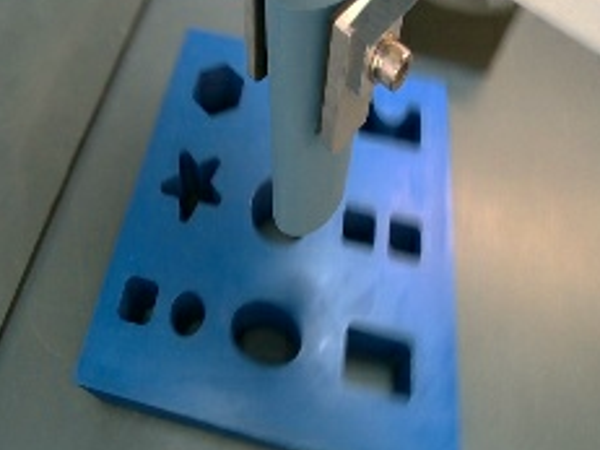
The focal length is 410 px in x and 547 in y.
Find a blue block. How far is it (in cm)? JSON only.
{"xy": [336, 344], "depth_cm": 25.5}
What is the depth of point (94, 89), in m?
0.380
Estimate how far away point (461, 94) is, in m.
0.405
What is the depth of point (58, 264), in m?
0.321
